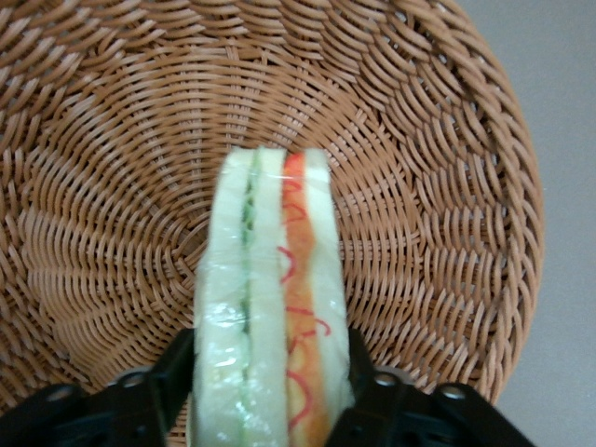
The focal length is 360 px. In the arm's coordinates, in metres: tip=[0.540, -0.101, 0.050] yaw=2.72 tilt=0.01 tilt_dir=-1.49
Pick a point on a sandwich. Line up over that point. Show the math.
Sandwich: at (272, 317)
Where the gripper would land: (273, 344)
Gap right in the image: about 0.002 m
Gap up in the image: about 0.025 m
Image right, in the arm's axes = (cos(yaw), sin(yaw)) = (cos(2.72), sin(2.72)) = (-0.912, 0.409)
Image up, in the arm's axes = (-sin(yaw), cos(yaw)) = (-0.409, -0.912)
Move = gap right * image right + gap up * image up = 0.002 * (-0.912, 0.409) + 0.025 * (-0.409, -0.912) = (-0.012, -0.022) m
New position = tip + move = (0.540, -0.101) + (-0.012, -0.022) = (0.528, -0.123) m
Length of the move = sqrt((-0.012)^2 + (-0.022)^2) = 0.025 m
Lined up before the move (within 0.02 m)? 0.025 >= 0.02, so no
